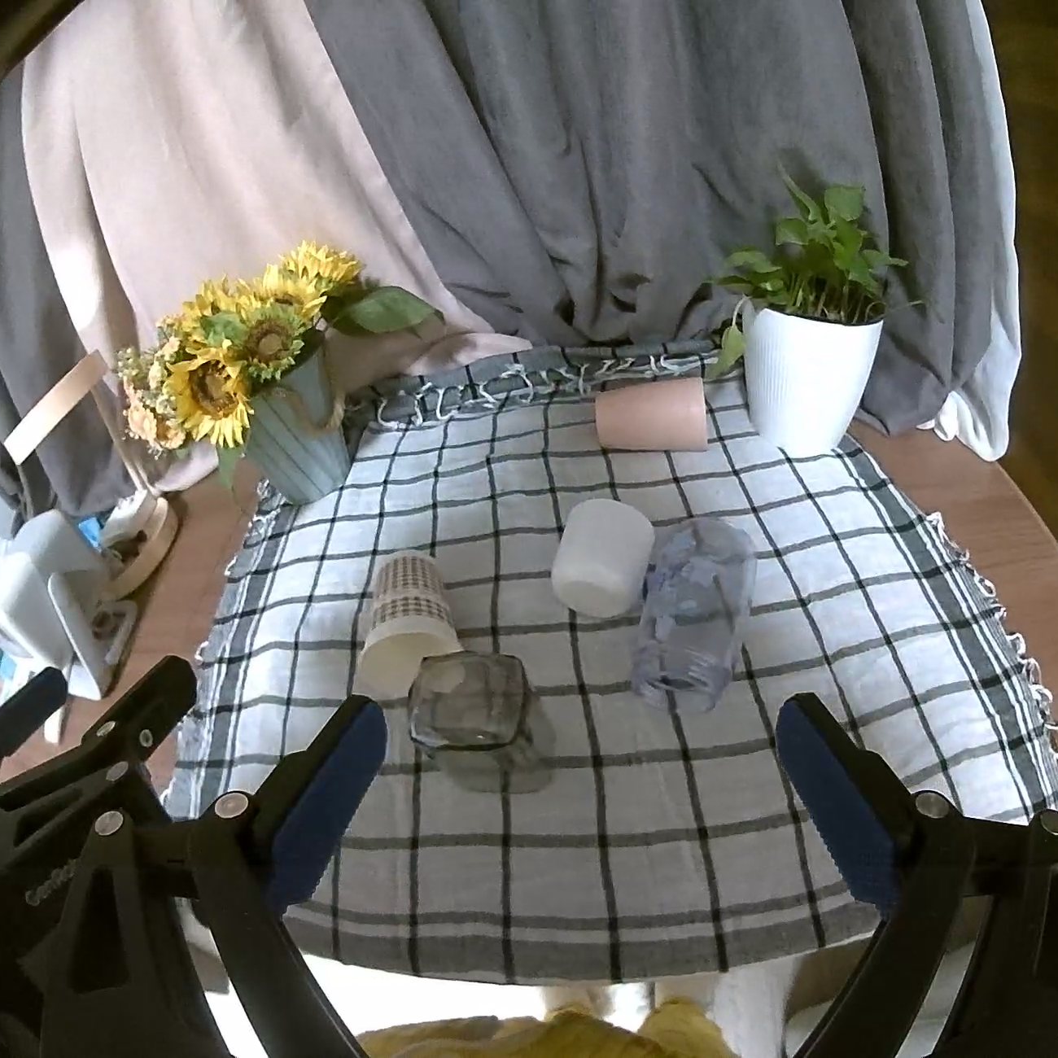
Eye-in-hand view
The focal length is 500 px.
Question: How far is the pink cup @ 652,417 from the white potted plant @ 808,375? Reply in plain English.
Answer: A string stretched from the pink cup @ 652,417 to the white potted plant @ 808,375 would measure 156mm.

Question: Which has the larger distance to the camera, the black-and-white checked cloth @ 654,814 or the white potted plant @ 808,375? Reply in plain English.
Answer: Ranking the black-and-white checked cloth @ 654,814 and the white potted plant @ 808,375 by depth, the farther comes out as the white potted plant.

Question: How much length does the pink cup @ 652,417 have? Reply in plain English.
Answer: Measured end to end, the pink cup @ 652,417 is approximately 107mm.

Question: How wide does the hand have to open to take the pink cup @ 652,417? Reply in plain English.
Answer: The pink cup @ 652,417 has a width of 67mm.

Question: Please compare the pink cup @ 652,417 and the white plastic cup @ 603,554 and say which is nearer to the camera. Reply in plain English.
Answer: Out of the pink cup @ 652,417 and the white plastic cup @ 603,554, closest to the camera is the white plastic cup.

